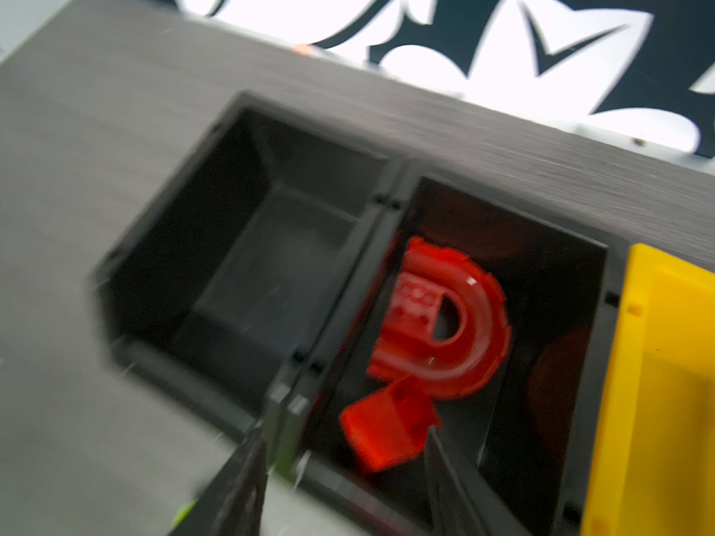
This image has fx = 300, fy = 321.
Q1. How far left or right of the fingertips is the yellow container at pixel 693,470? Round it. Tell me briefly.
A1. Should be 21 cm to the right.

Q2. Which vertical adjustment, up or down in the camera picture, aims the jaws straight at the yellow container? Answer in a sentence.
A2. It has to go down to point at the yellow container.

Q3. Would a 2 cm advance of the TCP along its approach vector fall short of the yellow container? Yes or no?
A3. Yes.

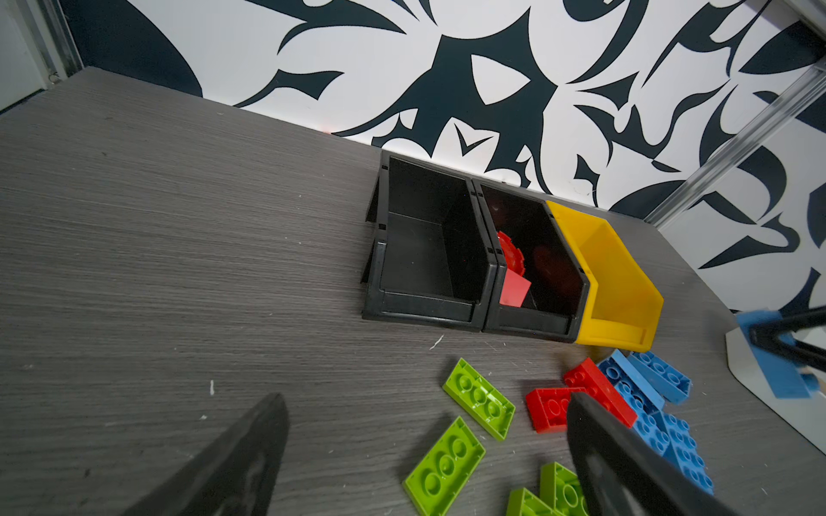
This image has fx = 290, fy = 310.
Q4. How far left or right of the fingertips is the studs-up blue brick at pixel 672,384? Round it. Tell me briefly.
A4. Should be 30 cm to the right.

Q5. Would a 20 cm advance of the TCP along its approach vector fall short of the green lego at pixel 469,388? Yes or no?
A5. No.

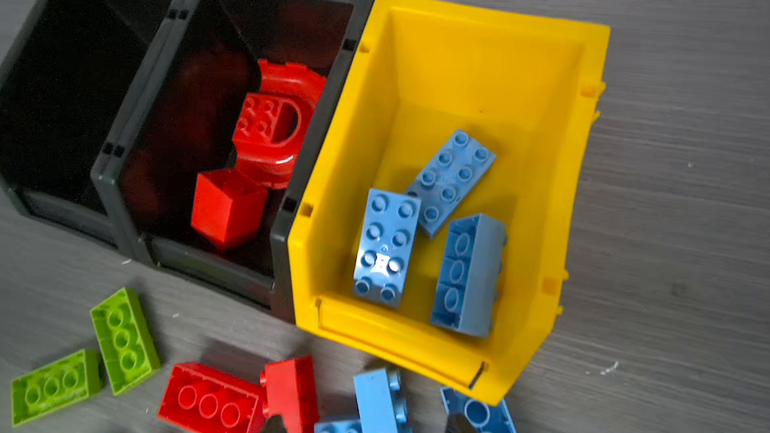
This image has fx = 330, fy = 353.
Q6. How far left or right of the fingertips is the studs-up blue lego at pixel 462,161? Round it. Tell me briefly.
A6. Should be 6 cm to the right.

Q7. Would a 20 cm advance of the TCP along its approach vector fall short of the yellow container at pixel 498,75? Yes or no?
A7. No.

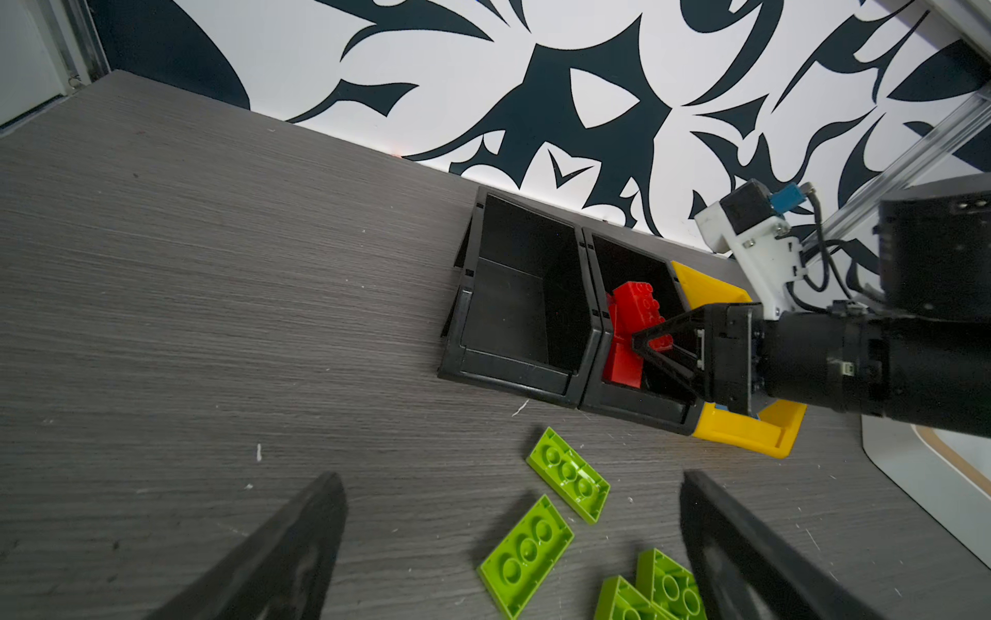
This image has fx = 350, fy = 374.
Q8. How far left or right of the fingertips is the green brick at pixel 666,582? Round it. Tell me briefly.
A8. Should be 11 cm to the right.

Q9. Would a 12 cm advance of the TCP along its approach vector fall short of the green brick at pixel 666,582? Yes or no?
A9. No.

